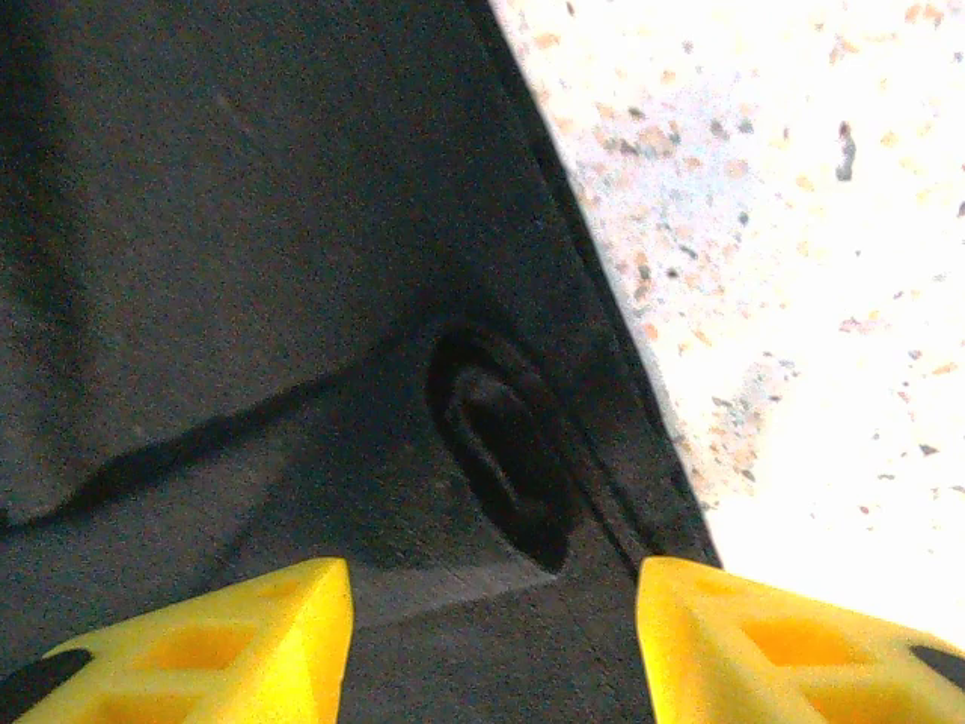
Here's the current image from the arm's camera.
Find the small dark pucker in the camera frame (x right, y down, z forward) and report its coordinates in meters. [0.004, 0.016, 0.109]
